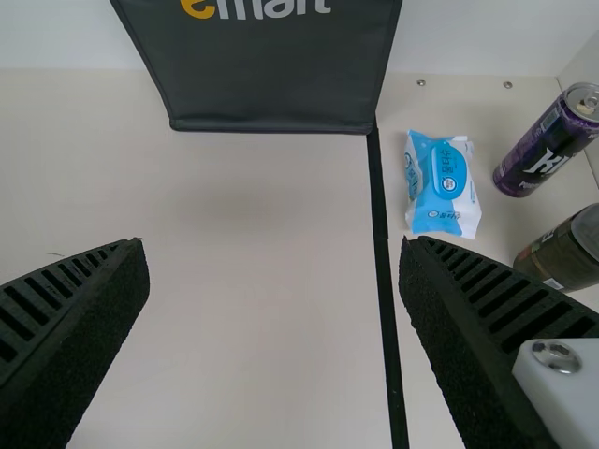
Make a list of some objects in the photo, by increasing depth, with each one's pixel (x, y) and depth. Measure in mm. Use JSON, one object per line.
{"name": "dark brown jar", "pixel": [565, 258], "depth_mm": 365}
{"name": "purple soda can", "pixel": [571, 123], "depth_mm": 381}
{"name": "blue wet wipes pack", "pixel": [443, 196], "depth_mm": 441}
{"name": "black emart bag", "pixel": [234, 65], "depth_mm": 444}

